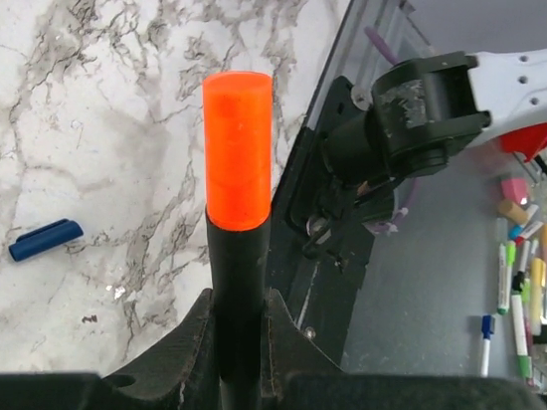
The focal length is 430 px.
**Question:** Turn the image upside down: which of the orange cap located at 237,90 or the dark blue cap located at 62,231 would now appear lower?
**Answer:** the orange cap

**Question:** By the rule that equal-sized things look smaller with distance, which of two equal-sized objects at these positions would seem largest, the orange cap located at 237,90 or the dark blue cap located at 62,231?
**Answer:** the orange cap

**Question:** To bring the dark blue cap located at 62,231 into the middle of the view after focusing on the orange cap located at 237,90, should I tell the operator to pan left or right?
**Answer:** left

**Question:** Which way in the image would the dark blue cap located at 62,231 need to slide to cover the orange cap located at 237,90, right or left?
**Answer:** right

